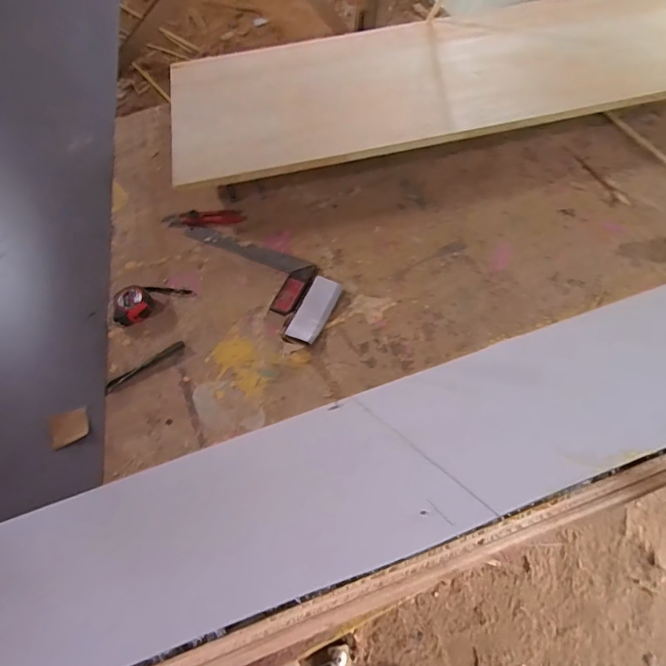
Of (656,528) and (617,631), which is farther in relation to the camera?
(656,528)

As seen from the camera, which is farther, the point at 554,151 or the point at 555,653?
the point at 555,653

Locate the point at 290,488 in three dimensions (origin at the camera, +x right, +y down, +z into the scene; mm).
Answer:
(-69, 252, 717)

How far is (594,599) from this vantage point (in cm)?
133.3

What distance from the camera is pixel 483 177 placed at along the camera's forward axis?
103.2 centimetres

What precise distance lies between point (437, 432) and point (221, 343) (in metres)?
0.491

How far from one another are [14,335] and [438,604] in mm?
1364

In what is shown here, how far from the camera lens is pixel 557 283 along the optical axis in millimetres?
846

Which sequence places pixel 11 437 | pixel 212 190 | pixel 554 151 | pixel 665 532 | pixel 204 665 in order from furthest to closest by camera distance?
pixel 665 532, pixel 554 151, pixel 212 190, pixel 11 437, pixel 204 665

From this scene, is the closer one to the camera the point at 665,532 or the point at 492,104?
the point at 492,104

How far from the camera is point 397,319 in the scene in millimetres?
814

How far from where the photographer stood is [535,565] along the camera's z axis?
4.511 feet

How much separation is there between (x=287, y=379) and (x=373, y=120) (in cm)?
74.3

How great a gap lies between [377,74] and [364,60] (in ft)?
0.192

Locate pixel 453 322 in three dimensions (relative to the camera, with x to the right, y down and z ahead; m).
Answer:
(0.220, -0.019, 0.808)

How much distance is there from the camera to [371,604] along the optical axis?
0.781 ft

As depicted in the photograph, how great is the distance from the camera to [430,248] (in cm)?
90.0

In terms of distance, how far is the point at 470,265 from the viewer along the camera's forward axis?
2.856ft

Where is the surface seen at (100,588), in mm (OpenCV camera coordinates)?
(-371, 408, 706)

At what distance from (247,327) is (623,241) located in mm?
770

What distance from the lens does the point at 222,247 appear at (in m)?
0.920

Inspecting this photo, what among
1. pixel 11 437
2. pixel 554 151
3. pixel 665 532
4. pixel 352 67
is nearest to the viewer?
pixel 11 437

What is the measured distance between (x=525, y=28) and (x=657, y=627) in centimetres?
173.4
